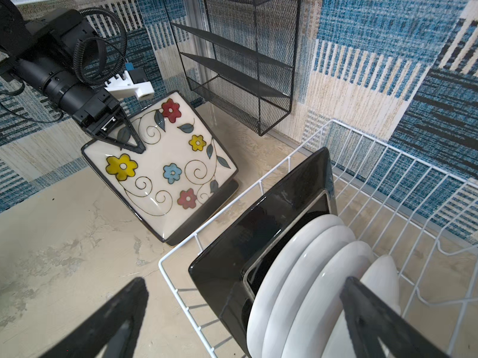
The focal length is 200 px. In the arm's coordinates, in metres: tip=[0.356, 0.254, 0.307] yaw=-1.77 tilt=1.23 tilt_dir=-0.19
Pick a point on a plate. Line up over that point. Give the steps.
Plate: pixel (278, 271)
Where the gripper would land: (248, 341)
Gap right in the picture ≈ 0.033 m
Gap up in the picture ≈ 0.047 m
Picture right, in the arm's axes = (cos(yaw), sin(yaw)) = (cos(-1.77), sin(-1.77)) = (-0.198, -0.980)
Picture up, in the arm's axes = (-sin(yaw), cos(yaw)) = (0.980, -0.198)
Move = gap right * picture right + gap up * picture up = 0.033 * (-0.198, -0.980) + 0.047 * (0.980, -0.198) = (0.040, -0.042) m
New position = tip + move = (0.356, 0.254) + (0.040, -0.042) = (0.396, 0.212) m
Length of the move = sqrt(0.040^2 + (-0.042)^2) = 0.058 m
Lined up before moving (within 0.02 m)? 0.058 >= 0.02, so no
